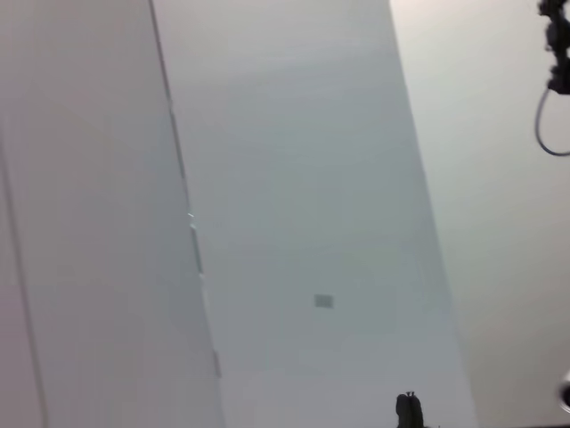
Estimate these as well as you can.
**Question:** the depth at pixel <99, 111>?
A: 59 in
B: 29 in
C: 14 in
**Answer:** B

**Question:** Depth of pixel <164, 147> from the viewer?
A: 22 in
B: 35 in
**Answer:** B

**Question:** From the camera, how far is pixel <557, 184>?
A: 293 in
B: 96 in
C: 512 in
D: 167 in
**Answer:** B

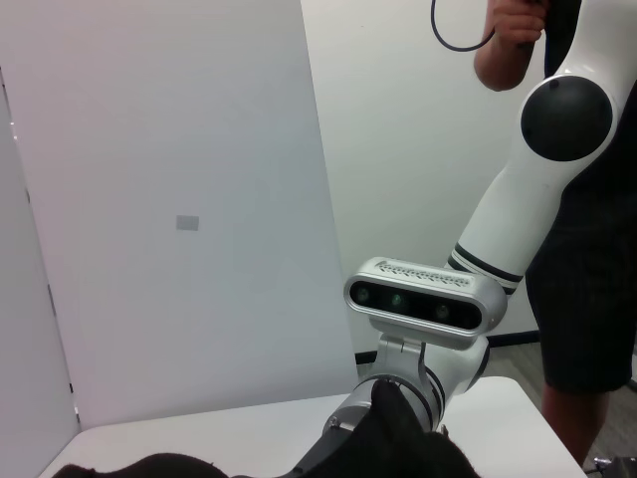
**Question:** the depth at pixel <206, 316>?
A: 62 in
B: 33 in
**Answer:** B

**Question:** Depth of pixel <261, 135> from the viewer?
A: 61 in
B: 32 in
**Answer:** B

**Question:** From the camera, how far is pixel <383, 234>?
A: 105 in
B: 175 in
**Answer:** A

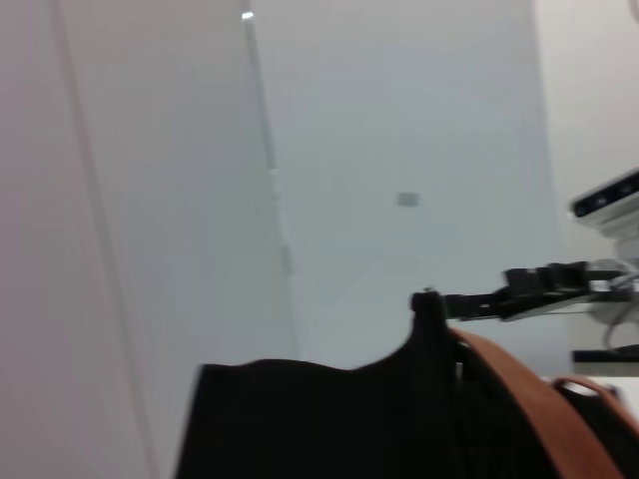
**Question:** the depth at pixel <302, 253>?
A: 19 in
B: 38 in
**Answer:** B

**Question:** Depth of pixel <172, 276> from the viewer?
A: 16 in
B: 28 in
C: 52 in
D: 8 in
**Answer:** B

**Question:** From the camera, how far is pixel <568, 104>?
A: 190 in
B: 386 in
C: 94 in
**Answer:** C

